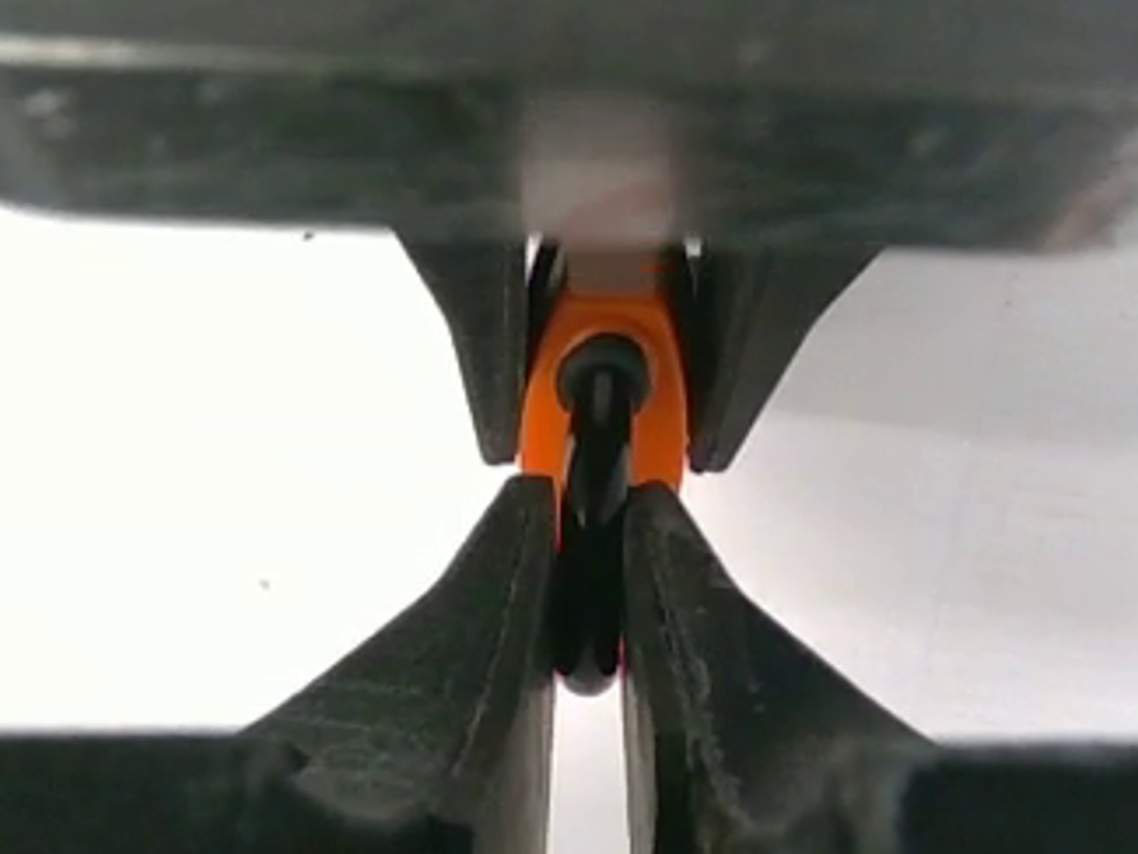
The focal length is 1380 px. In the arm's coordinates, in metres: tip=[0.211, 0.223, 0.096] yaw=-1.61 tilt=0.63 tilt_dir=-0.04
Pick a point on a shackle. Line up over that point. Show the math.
Shackle: at (586, 586)
Where the gripper would land: (597, 327)
Error right in the image ≈ -0.001 m
Error up in the image ≈ -0.004 m
Image right, in the arm's axes = (cos(yaw), sin(yaw)) = (cos(-1.61), sin(-1.61)) = (-0.039, -0.999)
Image up, in the arm's axes = (-sin(yaw), cos(yaw)) = (0.999, -0.039)
Move = error right * image right + error up * image up = -0.001 * (-0.039, -0.999) + (-0.004) * (0.999, -0.039) = (-0.004, 0.001) m
Goal = tip + move = (0.211, 0.223) + (-0.004, 0.001) = (0.207, 0.224) m
Distance to move = sqrt((-0.004)^2 + 0.001^2) = 0.004 m
Lined up to begin with (within 0.02 m)? 0.004 < 0.02, so yes
